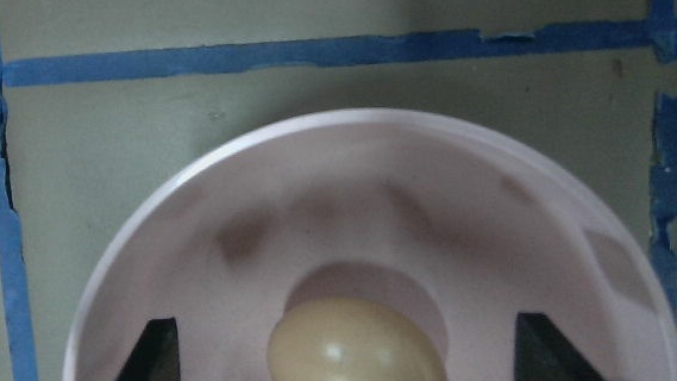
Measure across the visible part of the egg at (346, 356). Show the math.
True size ≈ 5.4 cm
Edges: (268, 356), (437, 356)
Size in the image = 437 - 268 = 169 px
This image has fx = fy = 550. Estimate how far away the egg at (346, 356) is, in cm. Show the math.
Distance from the camera = focal length × true size / size in the image = 550 × 5.4 / 169 = 17.6 cm
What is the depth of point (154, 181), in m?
0.200
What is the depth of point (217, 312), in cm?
19.1
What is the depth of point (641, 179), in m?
0.192
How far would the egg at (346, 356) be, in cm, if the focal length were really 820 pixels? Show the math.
Distance from the camera = focal length × true size / size in the image = 820 × 5.4 / 169 = 26.2 cm
